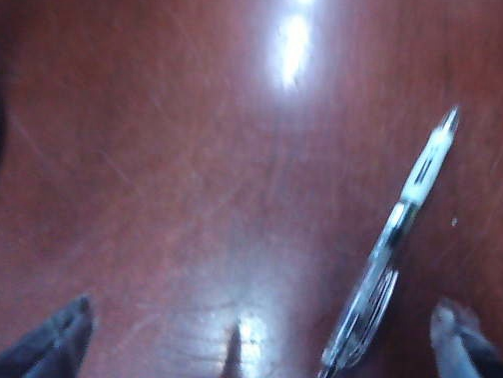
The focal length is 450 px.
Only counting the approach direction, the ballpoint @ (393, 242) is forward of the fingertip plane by 0.09 metres.
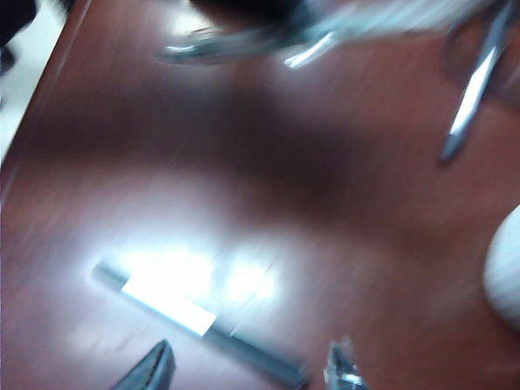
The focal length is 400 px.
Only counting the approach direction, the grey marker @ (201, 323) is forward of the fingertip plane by 0.09 metres.
